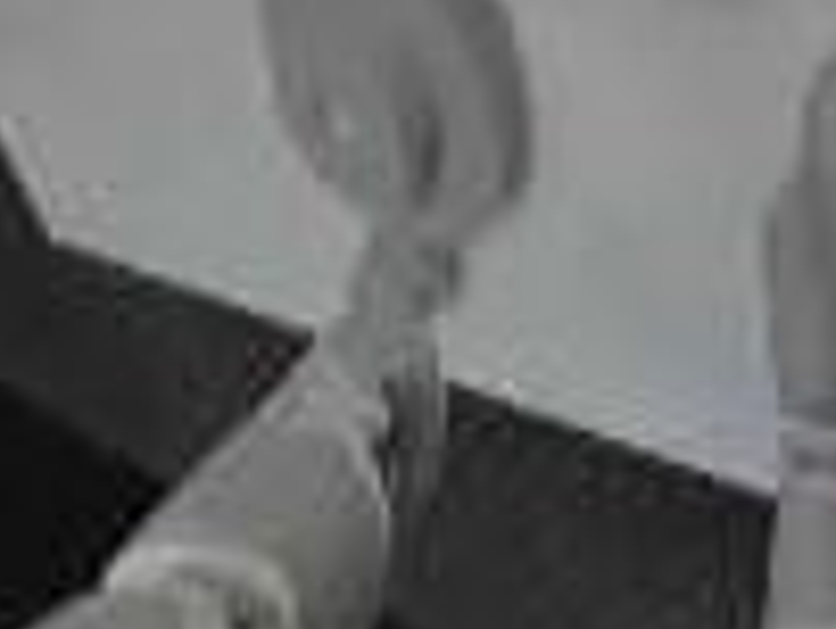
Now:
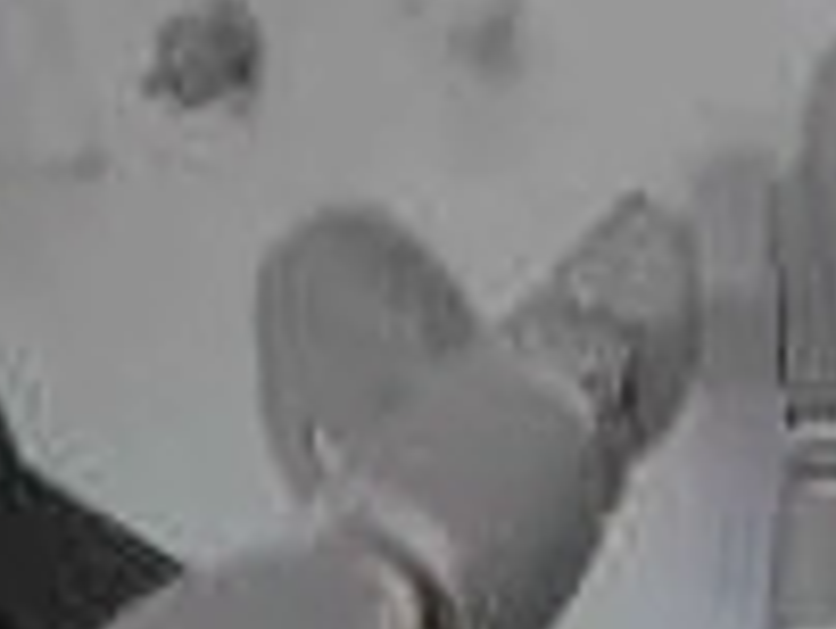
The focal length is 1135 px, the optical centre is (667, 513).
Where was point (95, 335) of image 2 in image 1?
[107, 73]
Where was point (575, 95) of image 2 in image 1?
out of view
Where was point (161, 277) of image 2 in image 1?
out of view
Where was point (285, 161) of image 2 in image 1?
out of view
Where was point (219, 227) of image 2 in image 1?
out of view
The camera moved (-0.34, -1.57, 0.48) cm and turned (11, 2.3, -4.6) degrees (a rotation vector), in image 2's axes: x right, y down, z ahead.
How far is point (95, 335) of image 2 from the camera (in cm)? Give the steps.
Same point in image 1: (107, 73)
Lens distortion: too large to triangulate
Depth ≈ 28.7 cm
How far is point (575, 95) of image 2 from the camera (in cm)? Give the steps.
Same point in image 1: out of view, so can't triangulate
Depth ≈ 15.3 cm
